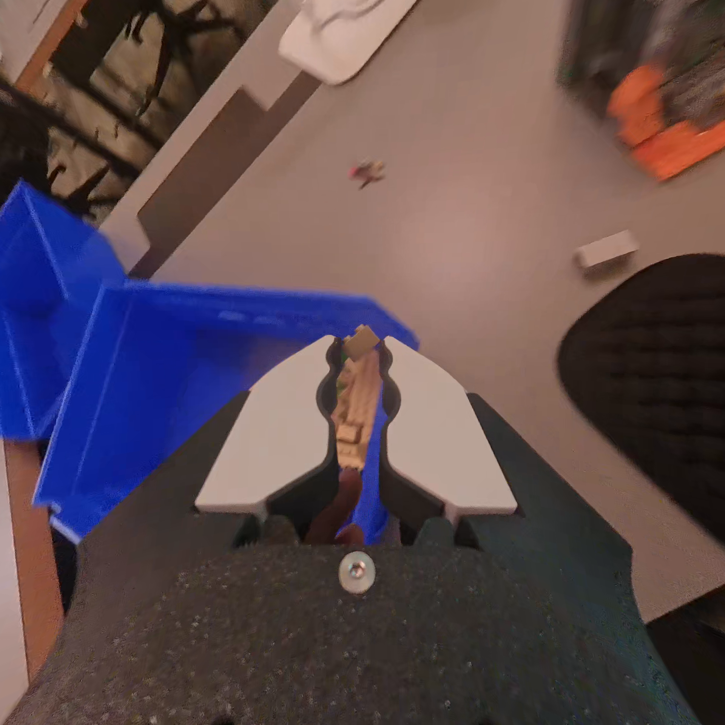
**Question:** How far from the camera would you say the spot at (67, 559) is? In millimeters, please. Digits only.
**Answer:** 364

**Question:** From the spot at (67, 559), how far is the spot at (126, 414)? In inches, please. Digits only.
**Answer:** 8.5

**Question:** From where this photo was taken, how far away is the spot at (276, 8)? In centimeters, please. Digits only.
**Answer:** 43.5

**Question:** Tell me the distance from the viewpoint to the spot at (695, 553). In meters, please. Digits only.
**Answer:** 0.174

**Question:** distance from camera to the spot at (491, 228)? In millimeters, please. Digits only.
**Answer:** 256

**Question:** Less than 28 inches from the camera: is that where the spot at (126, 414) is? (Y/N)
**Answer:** Y.

